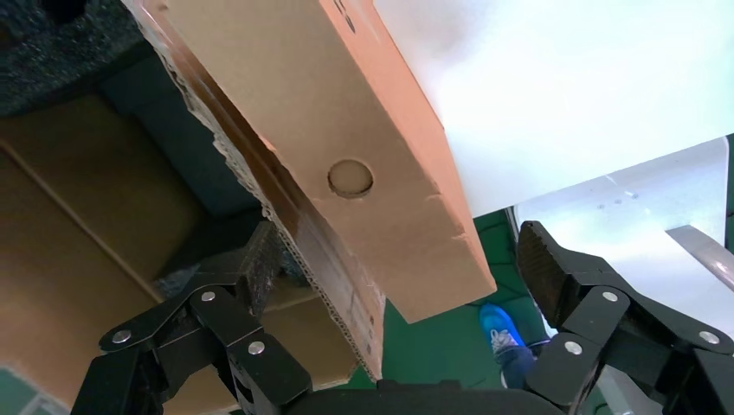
Which is nearer to the camera, would you say: the surface at x=614, y=72 or the surface at x=438, y=228? Use a full sentence.
Of the surface at x=438, y=228 and the surface at x=614, y=72, the one nearer the lens is the surface at x=438, y=228.
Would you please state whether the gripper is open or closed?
The gripper is open, with its two jaws set well apart.
Which is closer to the camera if you compare the surface at x=134, y=117 and the surface at x=335, y=166? Use a full sentence.
Depth-wise, of the surface at x=134, y=117 and the surface at x=335, y=166, the nearer is the surface at x=335, y=166.
What's the length of the vector from the small box at x=346, y=130 to the surface at x=335, y=166? Use a full sentence.
The small box at x=346, y=130 and the surface at x=335, y=166 are 16 millimetres apart.
Please report the distance between the lens and the small box at x=346, y=130. Use a full sentence.
The distance from the camera to the small box at x=346, y=130 is 147 millimetres.
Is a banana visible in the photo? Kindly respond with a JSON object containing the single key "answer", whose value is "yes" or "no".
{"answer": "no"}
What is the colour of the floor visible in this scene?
The visible floor is green.
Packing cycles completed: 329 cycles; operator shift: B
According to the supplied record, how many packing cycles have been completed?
329 cycles
